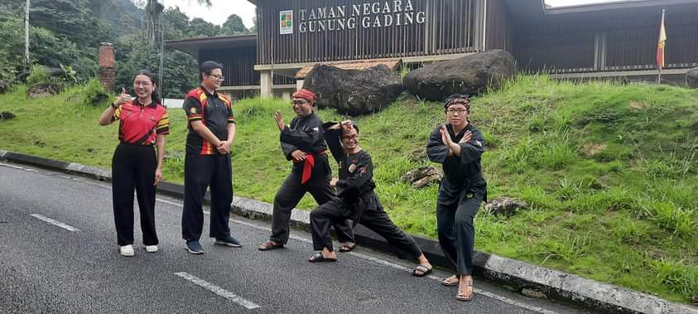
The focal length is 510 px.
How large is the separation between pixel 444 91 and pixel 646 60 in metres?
9.05

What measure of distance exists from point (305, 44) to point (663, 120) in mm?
11375

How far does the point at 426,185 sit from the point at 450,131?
299cm

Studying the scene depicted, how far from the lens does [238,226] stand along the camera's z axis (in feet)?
21.9

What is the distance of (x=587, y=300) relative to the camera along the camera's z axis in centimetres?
413

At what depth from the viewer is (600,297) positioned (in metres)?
4.09

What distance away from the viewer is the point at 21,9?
30.2 meters

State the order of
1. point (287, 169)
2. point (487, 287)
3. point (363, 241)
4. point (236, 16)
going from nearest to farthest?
point (487, 287) < point (363, 241) < point (287, 169) < point (236, 16)

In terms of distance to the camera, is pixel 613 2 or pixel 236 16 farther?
pixel 236 16

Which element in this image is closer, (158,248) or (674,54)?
(158,248)

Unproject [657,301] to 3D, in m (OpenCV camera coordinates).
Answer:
(2.38, 1.12, 3.90)

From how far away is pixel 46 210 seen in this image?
6.81 m

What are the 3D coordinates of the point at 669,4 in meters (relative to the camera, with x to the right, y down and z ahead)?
(9.29, -4.42, 14.64)

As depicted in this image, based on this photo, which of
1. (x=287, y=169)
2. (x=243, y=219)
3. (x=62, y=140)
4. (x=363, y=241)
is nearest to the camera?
(x=363, y=241)

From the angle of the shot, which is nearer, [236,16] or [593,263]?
[593,263]

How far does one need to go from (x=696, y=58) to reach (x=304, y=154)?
602 inches

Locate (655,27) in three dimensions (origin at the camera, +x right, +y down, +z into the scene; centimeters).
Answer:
(959, -404, 1581)

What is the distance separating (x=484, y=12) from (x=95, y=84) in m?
13.8

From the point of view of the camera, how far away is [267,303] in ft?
12.7

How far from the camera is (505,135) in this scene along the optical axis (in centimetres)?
866

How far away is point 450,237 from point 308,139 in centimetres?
172

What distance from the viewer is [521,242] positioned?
17.2 ft

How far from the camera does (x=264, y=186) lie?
332 inches
